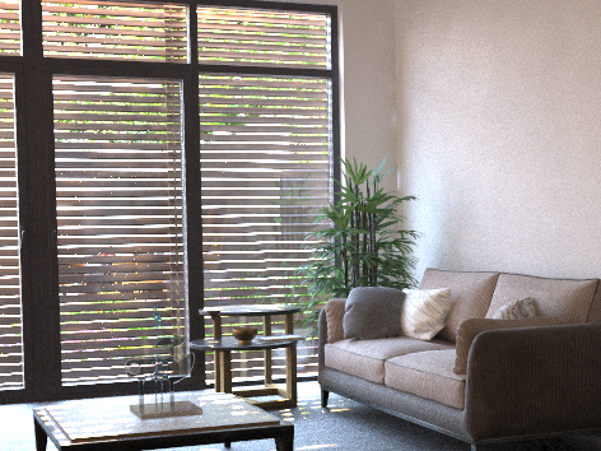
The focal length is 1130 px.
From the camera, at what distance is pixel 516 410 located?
543 centimetres

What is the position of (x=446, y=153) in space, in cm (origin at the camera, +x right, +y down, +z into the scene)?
(105, -52, 807)

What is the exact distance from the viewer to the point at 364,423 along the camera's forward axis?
6.82 m

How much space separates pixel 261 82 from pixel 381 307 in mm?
2415

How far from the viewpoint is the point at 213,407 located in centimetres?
569

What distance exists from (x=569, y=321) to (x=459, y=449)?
913 mm

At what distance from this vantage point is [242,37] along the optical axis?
28.5 ft

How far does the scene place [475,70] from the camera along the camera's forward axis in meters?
7.64

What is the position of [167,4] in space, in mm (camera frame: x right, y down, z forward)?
(-968, -1619, 8496)

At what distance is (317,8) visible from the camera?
880cm

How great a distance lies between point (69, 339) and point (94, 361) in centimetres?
24

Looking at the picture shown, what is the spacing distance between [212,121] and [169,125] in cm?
32

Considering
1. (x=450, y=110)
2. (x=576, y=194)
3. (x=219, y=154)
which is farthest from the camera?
(x=219, y=154)

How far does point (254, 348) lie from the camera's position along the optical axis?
728 cm

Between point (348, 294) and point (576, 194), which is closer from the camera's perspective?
point (576, 194)

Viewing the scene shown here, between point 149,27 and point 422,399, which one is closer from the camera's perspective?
point 422,399

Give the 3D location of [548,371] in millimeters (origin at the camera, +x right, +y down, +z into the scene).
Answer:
(1227, 722, 5486)

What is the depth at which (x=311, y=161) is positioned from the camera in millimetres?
8860

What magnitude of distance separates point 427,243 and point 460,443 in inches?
99.9

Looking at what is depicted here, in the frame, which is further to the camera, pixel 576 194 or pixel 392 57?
pixel 392 57

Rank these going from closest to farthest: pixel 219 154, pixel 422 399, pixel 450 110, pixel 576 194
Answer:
pixel 422 399 < pixel 576 194 < pixel 450 110 < pixel 219 154

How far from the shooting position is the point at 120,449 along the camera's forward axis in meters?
4.95

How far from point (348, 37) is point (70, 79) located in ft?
6.91
